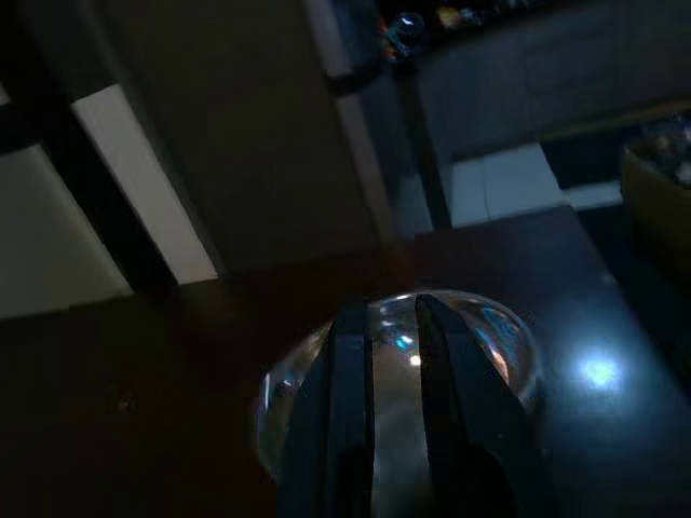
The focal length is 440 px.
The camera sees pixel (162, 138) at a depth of 102.6cm.
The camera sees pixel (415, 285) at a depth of 45.7cm.
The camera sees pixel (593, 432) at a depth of 25.4cm.
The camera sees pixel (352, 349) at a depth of 8.3cm.
